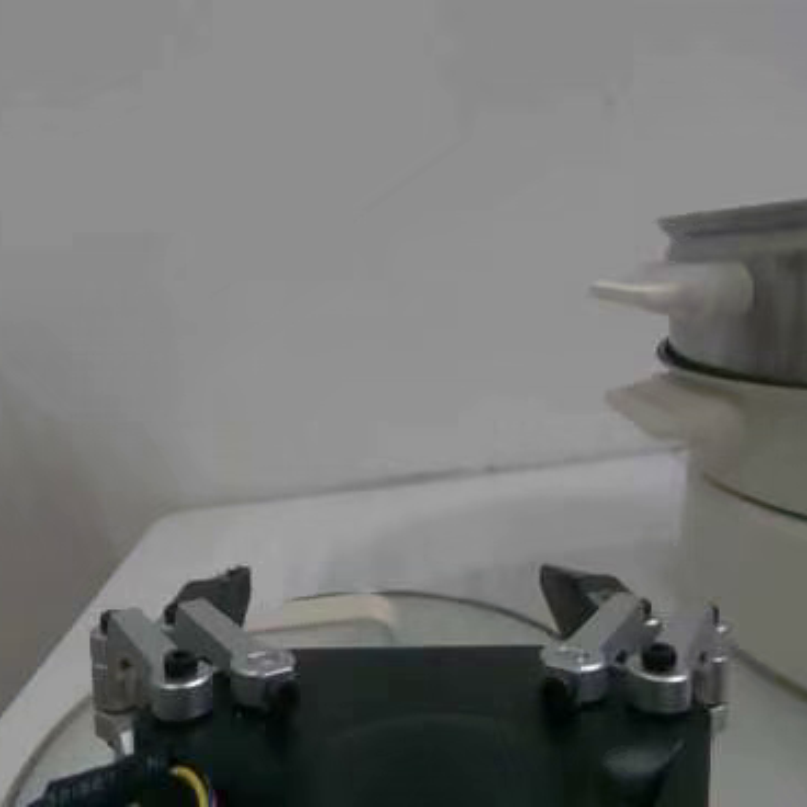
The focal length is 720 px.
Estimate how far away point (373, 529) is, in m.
0.596
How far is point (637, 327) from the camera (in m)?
0.673
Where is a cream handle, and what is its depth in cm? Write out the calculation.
Location: (676, 290)
Edge pixels: (593, 293), (751, 288)
Size in the image = sqrt((751 - 593)^2 + (293 - 288)^2) = 158 px
Physical size ≈ 7.2 cm
Distance from the camera = focal length * physical size / size in the image = 720 * 7.2 / 158 = 32.8 cm
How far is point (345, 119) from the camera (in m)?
0.636
